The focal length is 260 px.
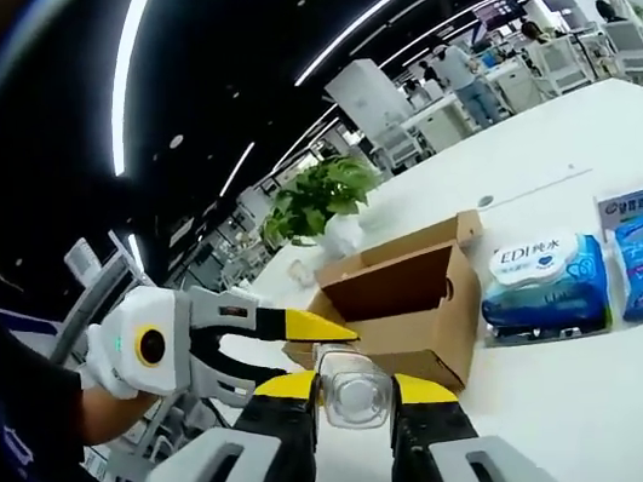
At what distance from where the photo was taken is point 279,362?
0.58 m

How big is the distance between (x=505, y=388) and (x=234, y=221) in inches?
249.78

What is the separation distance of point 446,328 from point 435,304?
0.496 feet

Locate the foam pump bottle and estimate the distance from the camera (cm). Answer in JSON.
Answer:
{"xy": [351, 395], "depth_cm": 9.0}

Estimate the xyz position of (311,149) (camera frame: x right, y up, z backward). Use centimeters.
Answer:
(-26.0, 208.7, -559.1)

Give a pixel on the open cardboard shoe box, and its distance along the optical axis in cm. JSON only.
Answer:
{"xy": [409, 309], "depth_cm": 39.4}

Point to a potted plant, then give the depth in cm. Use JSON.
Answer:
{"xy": [317, 202], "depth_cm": 73.1}

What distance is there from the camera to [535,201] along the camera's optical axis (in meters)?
0.33

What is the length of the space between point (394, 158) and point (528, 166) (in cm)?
305.5

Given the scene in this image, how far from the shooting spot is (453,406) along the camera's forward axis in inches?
2.57

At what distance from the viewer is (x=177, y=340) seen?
15.1 centimetres

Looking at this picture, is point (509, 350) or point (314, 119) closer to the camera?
point (509, 350)

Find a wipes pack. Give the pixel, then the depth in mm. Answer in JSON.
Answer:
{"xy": [546, 285], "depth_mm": 167}

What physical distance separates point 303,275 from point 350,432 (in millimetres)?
614

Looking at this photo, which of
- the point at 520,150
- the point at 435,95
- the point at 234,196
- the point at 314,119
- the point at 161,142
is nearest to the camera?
the point at 520,150

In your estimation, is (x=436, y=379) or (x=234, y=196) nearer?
(x=436, y=379)

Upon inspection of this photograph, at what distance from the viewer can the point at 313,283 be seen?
2.800 feet

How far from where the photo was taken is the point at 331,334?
0.15 meters

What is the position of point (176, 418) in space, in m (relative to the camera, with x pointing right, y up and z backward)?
(-1.453, -1.608, -1.694)

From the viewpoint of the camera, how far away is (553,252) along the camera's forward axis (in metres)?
0.17

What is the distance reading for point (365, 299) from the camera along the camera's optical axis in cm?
44.5

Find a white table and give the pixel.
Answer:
(633,405)
